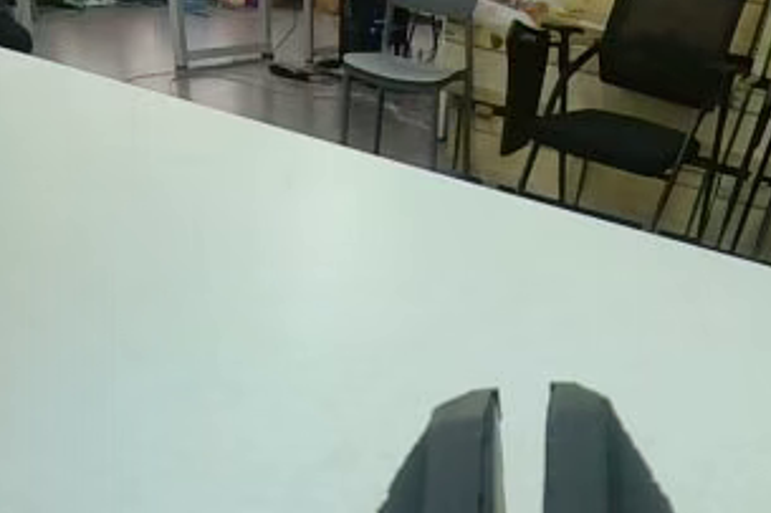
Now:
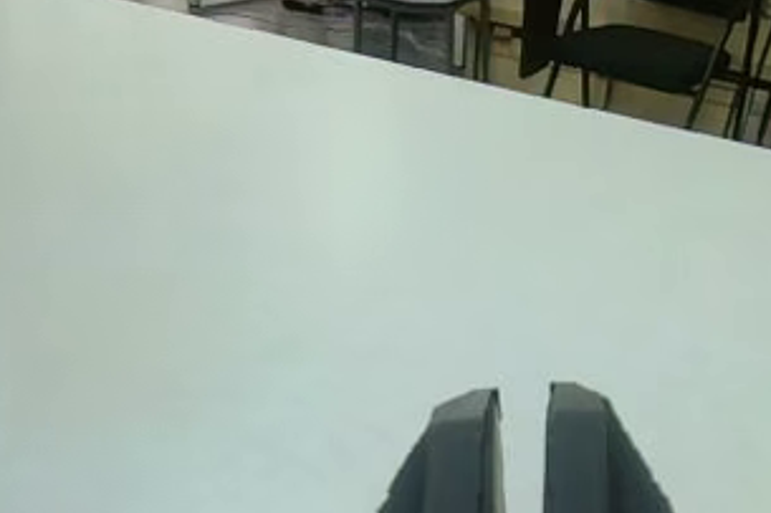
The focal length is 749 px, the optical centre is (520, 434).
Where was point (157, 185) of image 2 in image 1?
[205, 290]
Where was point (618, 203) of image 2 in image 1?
[625, 316]
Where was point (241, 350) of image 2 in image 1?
[303, 462]
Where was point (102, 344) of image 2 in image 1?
[176, 456]
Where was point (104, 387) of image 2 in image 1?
[185, 501]
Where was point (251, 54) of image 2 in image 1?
[274, 152]
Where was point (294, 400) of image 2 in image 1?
out of view
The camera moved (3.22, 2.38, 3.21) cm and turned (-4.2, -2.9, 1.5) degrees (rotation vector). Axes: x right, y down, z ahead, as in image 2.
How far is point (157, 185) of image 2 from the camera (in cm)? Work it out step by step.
Same point in image 1: (205, 290)
Lens distortion: small
Without the rotation = (205, 290) rotated by (4.2, 2.9, -1.5) degrees = (240, 243)
Disparity in x = 240 - 157 = 83 px
Pixels from centre = 240 - 520 = -280 px
Depth = (focal length · move right - pixels from centre · move ahead) / disparity = (749 · 3.22 - (-280) · 3.21) / 83 = (2411.78 - (-898.8)) / 83 = 3310.58 / 83 = 39.9 cm
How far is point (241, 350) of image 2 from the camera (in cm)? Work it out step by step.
Same point in image 1: (303, 462)
Lens distortion: small
Without the rotation = (303, 462) rotated by (4.2, 2.9, -1.5) degrees = (344, 412)
Disparity in x = 344 - 241 = 103 px
Pixels from centre = 344 - 520 = -176 px
Depth = (focal length · move right - pixels from centre · move ahead) / disparity = (749 · 3.22 - (-176) · 3.21) / 103 = (2411.78 - (-564.96)) / 103 = 2976.74 / 103 = 28.9 cm
